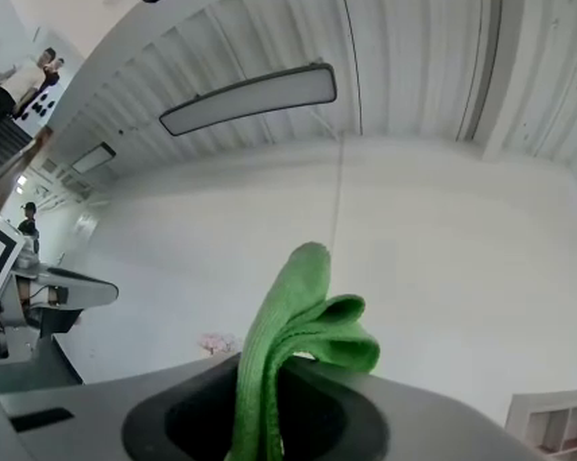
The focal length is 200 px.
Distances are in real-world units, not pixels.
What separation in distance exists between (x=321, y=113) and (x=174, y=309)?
5.621ft

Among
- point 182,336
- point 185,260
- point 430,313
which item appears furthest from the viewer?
point 185,260

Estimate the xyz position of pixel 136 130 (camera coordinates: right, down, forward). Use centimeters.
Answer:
(-157.2, -113.0, 173.6)

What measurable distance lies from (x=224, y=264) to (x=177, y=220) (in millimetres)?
713

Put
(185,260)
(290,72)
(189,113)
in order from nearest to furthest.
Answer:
(290,72) < (189,113) < (185,260)

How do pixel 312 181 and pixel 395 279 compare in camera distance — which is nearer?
pixel 395 279

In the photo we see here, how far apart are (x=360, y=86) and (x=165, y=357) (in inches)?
84.16

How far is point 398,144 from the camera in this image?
1.35 m

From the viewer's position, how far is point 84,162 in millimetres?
1776

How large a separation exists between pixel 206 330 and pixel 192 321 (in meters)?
0.13

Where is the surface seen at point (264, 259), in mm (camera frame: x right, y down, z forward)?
(-136, 167, 1160)

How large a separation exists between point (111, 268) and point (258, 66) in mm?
2177

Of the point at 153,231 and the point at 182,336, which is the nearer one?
the point at 182,336

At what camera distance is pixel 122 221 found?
1.89m

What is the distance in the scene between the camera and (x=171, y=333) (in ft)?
3.46

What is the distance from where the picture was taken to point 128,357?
1.02 meters

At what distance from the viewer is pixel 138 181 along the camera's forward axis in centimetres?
224.8

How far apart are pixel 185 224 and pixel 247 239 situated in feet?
2.06

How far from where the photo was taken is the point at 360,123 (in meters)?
1.41

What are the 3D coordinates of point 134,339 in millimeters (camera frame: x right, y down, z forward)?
(-1118, 776, 1095)

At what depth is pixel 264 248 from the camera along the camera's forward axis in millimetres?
1196

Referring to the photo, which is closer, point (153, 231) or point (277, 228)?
point (277, 228)

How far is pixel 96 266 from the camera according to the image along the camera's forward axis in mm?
1667
